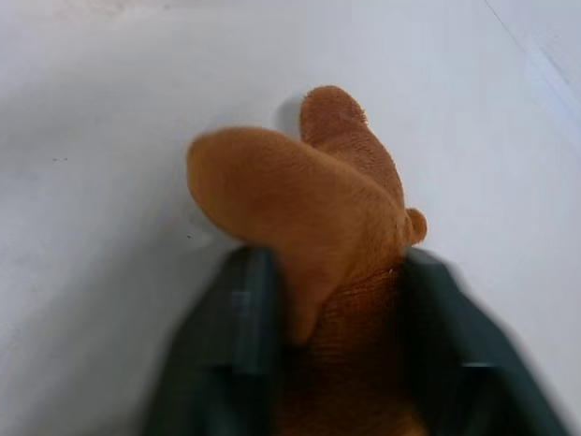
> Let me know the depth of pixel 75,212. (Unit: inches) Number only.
3.6
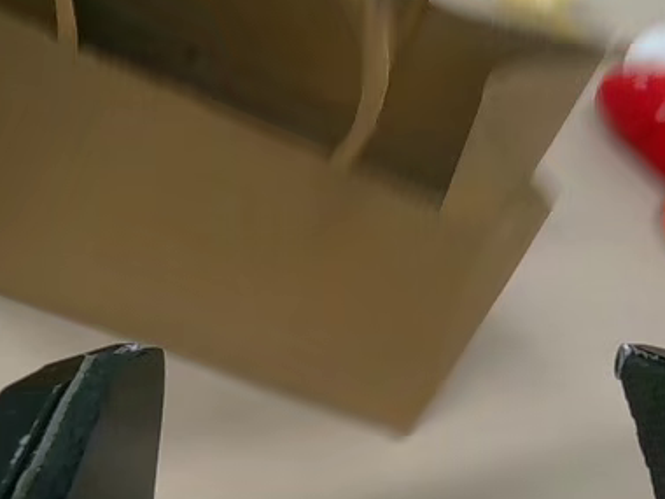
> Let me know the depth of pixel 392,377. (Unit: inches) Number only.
9.6
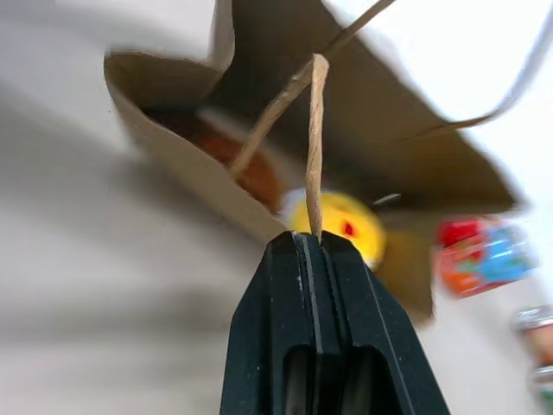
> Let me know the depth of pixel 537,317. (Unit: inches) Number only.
17.6
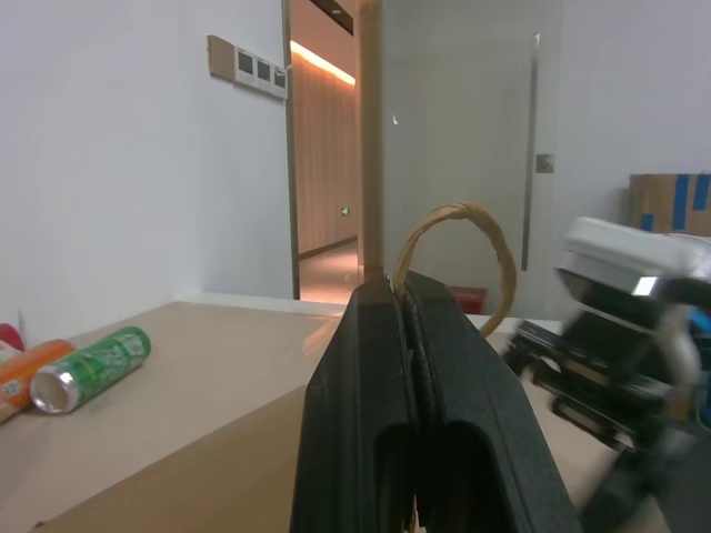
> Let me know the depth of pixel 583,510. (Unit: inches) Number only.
7.4
